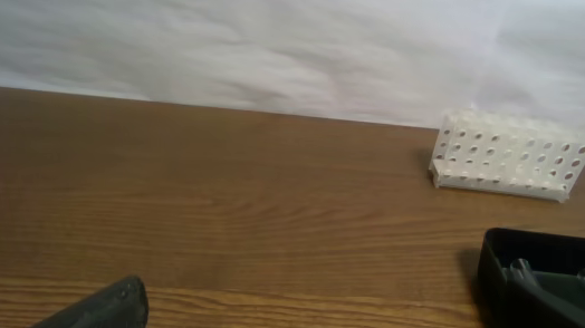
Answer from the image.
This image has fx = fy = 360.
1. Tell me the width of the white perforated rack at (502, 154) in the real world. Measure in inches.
Best guess: 4.0in.
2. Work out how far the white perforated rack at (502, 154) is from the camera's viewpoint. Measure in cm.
Roughly 46.7cm from the viewpoint.
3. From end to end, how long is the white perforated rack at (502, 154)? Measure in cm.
It's 19.5cm long.
